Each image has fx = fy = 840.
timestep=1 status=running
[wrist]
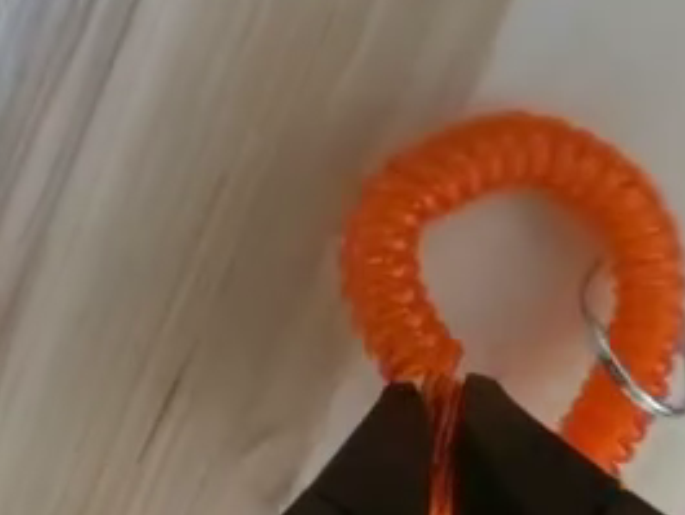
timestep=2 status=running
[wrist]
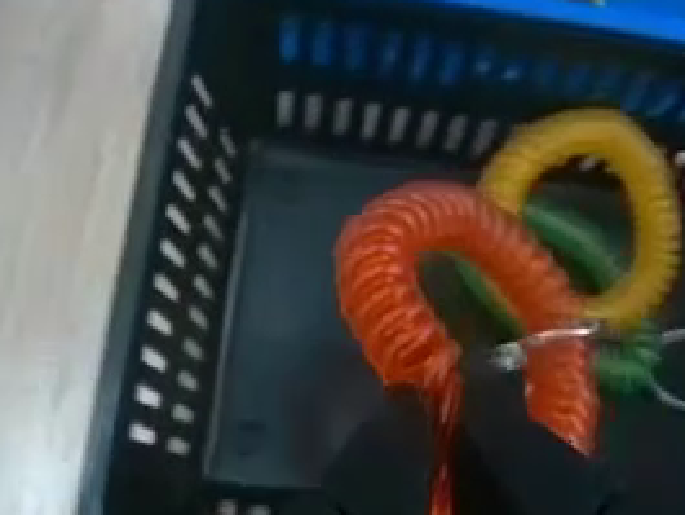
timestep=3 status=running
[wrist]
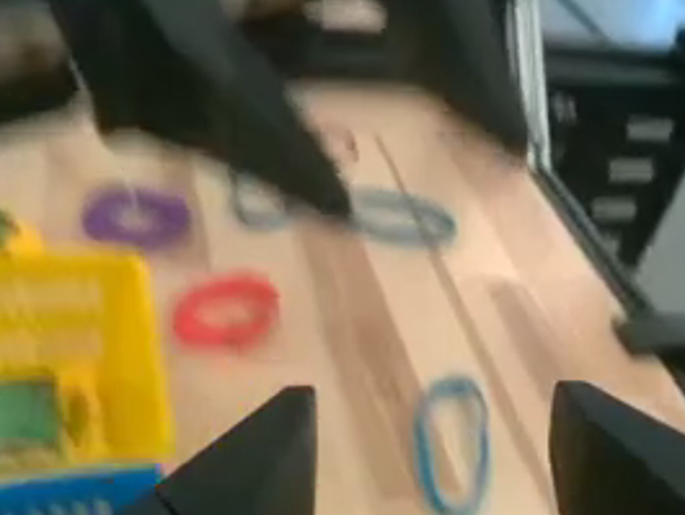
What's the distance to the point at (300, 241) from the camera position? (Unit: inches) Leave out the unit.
19.0
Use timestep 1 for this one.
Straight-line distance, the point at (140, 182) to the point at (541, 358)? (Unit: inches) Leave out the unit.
2.5
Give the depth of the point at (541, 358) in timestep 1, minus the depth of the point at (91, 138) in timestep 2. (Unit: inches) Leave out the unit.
-3.3
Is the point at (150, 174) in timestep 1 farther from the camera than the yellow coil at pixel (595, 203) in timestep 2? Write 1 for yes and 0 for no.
0
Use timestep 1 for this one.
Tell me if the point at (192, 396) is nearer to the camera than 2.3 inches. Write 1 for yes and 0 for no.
0
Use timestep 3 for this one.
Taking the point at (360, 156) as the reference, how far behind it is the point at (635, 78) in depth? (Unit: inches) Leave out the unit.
5.4
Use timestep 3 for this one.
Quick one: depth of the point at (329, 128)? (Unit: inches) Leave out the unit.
23.3
